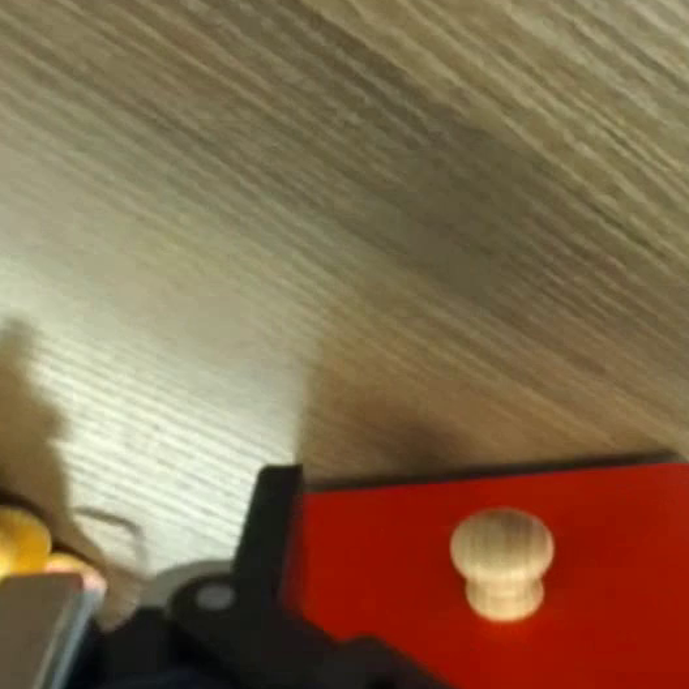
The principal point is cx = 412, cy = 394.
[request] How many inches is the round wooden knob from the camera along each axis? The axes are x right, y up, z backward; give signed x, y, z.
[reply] 0.8, -1.3, -8.8
